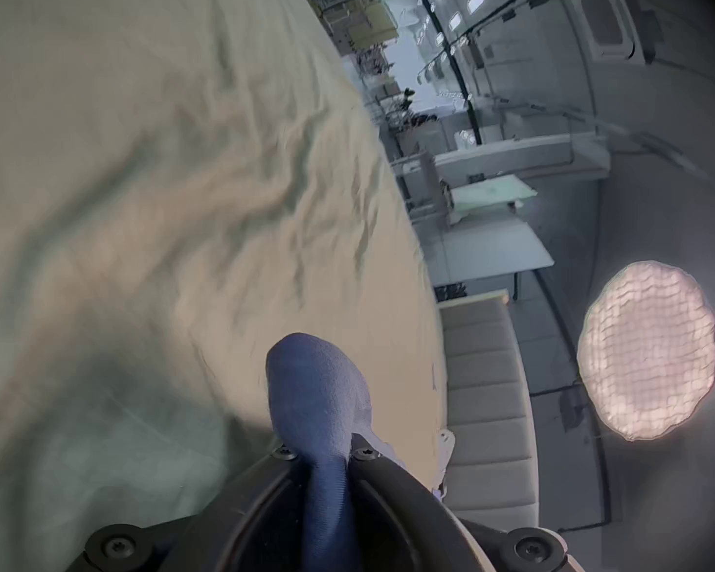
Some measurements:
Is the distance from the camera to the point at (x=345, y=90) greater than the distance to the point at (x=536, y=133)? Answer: no
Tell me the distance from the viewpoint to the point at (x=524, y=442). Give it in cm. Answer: 77.3 cm
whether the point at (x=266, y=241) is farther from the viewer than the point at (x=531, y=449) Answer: no
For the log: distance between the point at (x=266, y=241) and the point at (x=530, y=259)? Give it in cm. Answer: 328.8 cm
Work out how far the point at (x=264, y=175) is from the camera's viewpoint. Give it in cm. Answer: 24.6 cm
